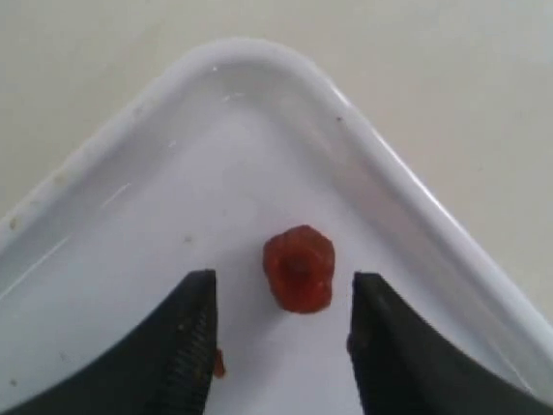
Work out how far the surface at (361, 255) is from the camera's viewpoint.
5.9 in
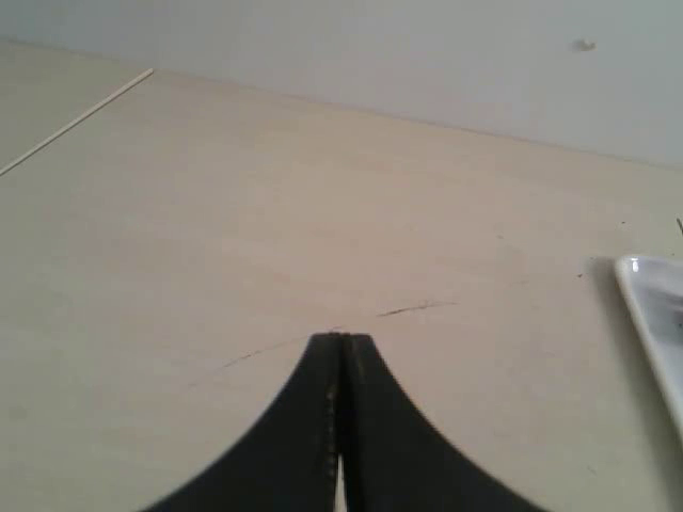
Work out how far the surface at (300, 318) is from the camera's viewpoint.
14.7 in
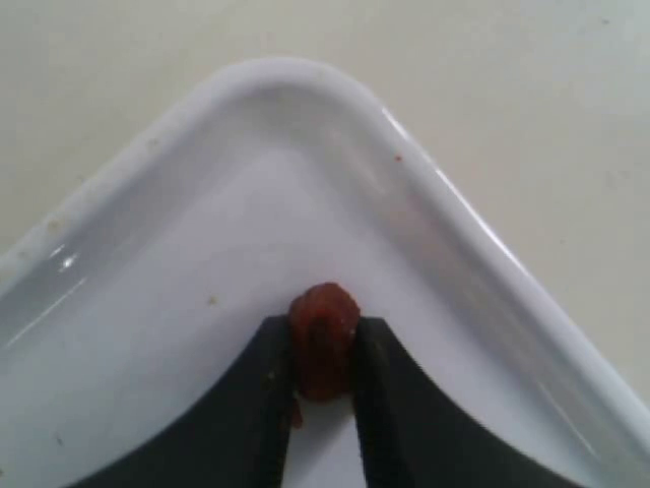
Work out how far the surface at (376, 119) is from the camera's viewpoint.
4.8 in
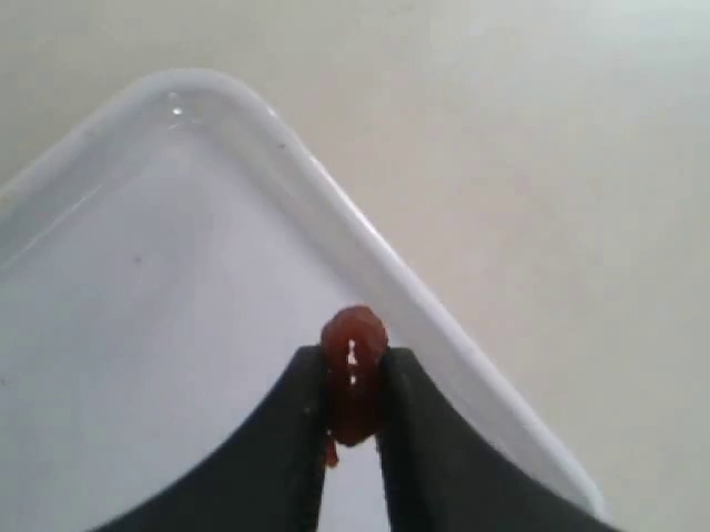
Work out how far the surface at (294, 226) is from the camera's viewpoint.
7.5 in
